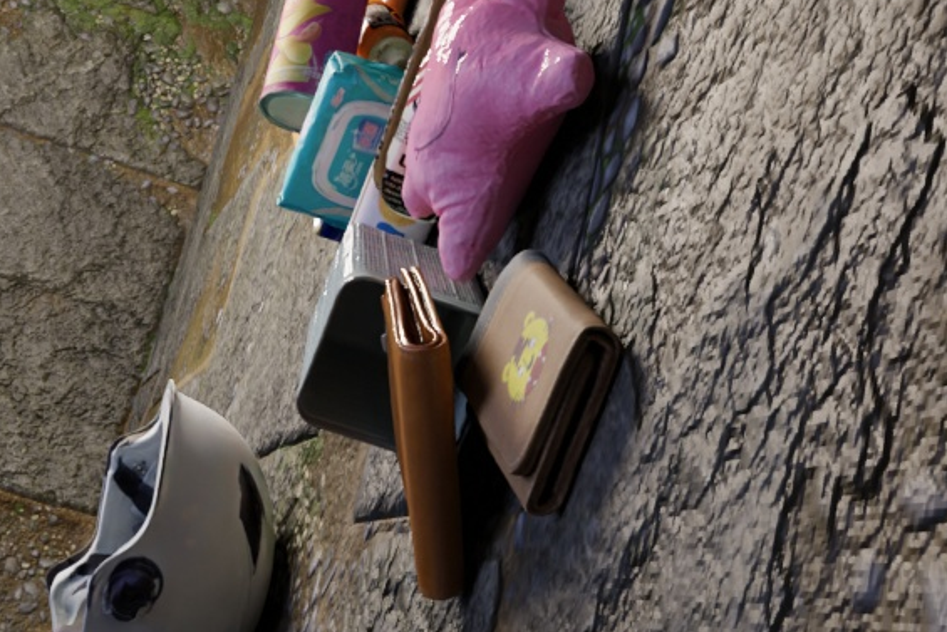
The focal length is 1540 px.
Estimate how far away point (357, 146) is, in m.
1.19
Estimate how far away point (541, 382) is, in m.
0.67
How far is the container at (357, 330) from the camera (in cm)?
85.9
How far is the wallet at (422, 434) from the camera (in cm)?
75.4
